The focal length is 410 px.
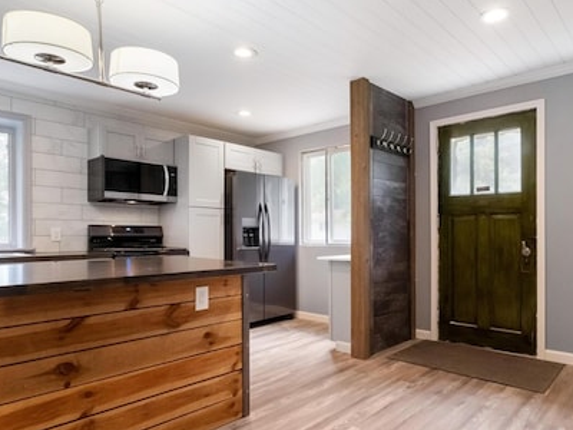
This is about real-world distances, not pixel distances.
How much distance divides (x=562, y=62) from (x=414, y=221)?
189 centimetres

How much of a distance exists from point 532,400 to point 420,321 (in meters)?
1.64

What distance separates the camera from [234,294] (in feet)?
8.22

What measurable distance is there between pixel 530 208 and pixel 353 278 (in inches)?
67.7

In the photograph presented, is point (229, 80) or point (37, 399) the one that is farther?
point (229, 80)

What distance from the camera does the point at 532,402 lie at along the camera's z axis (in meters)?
2.57

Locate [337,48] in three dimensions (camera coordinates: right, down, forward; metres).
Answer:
(0.40, -1.26, 3.12)

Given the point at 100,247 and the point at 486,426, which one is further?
the point at 100,247

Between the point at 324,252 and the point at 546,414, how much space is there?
3109 millimetres

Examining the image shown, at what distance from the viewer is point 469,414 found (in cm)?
242

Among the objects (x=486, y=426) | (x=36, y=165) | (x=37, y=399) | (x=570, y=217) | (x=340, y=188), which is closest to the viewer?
(x=37, y=399)

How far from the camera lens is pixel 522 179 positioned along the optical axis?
3597 mm

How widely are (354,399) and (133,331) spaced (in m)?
1.55

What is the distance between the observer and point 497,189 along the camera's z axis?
3748mm

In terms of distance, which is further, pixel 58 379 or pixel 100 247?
pixel 100 247

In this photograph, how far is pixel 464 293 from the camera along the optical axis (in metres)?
3.91

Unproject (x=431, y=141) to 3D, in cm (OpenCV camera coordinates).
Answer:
(153, -76, 419)

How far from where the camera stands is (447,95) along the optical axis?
4082 mm

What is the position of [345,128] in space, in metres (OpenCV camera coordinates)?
(0.75, -1.07, 5.06)

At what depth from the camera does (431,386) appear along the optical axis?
290 cm

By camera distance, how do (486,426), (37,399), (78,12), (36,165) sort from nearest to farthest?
(37,399) < (486,426) < (78,12) < (36,165)

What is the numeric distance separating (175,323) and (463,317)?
2952 mm

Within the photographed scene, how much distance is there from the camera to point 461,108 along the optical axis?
13.2 feet
